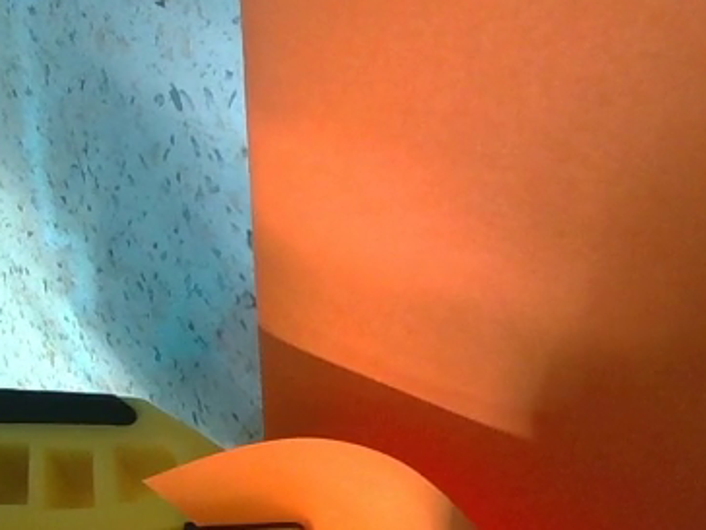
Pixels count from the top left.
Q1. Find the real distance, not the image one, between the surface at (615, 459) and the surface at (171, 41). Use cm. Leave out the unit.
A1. 10.0

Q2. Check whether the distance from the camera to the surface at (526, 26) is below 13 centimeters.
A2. Yep.

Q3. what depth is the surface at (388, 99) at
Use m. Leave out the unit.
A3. 0.101

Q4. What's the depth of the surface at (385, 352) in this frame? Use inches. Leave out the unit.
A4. 4.5

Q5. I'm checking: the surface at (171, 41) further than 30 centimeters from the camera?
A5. Nope.

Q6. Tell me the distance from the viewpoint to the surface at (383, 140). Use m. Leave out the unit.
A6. 0.104

